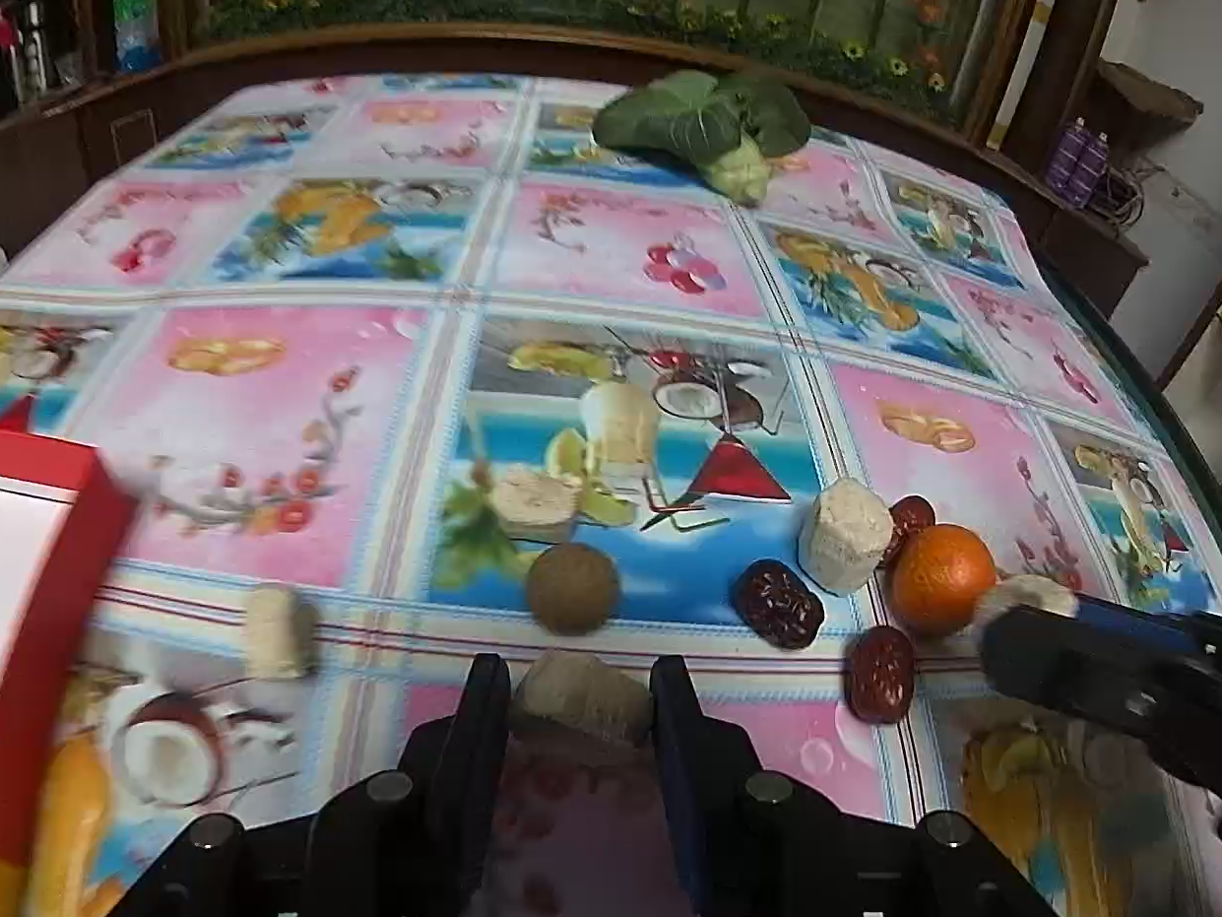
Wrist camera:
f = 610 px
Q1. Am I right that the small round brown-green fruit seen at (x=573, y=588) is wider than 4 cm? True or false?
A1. false

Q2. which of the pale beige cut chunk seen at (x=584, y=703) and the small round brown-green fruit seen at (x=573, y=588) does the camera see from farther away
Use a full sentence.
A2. Of the pale beige cut chunk seen at (x=584, y=703) and the small round brown-green fruit seen at (x=573, y=588), the camera is farther from the small round brown-green fruit.

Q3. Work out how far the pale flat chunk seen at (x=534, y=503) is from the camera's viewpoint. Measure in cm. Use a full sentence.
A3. Seen from the camera, the pale flat chunk seen at (x=534, y=503) lies at a depth of 16 cm.

